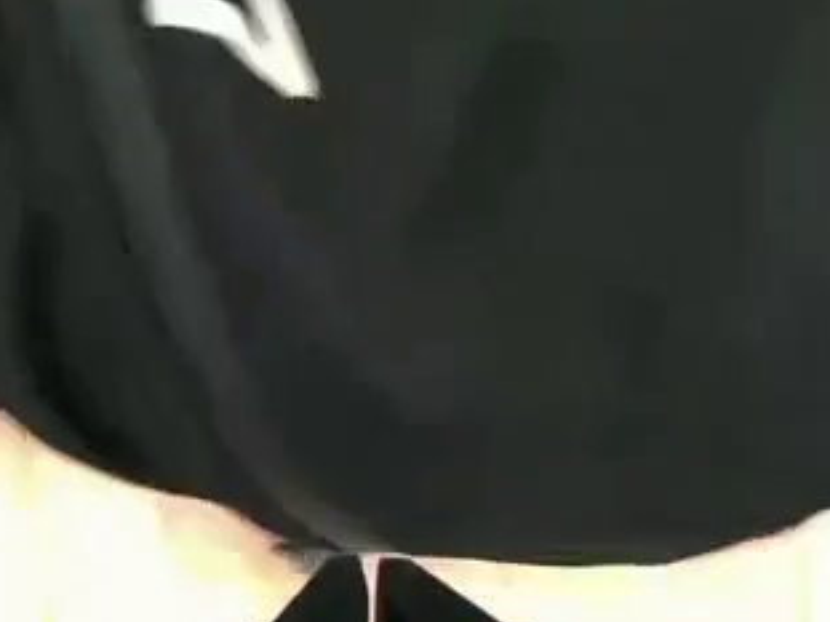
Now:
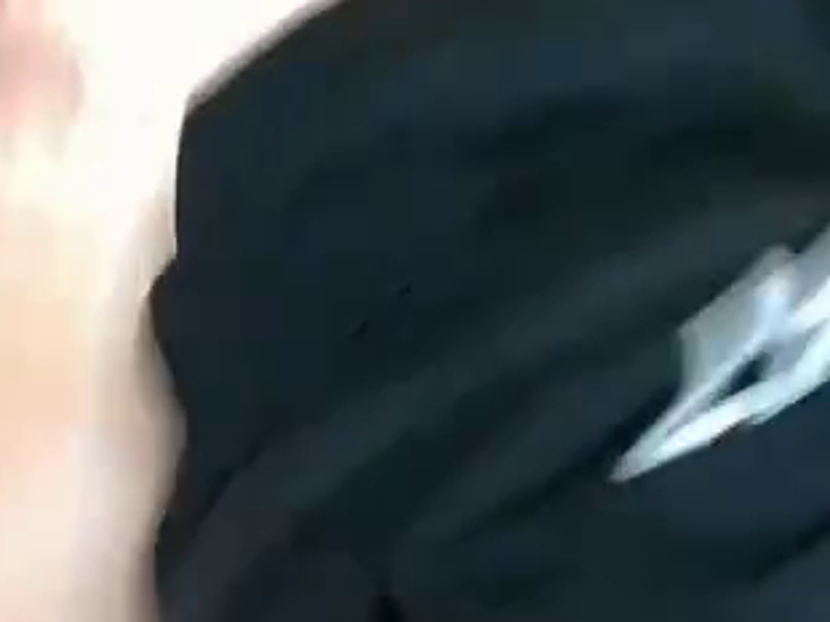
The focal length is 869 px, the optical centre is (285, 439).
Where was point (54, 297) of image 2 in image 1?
out of view
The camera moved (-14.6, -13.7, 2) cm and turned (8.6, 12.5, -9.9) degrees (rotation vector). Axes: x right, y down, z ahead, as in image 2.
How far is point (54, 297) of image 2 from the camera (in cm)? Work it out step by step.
Match in image 1: out of view, so can't triangulate
Estimated depth: about 23.4 cm
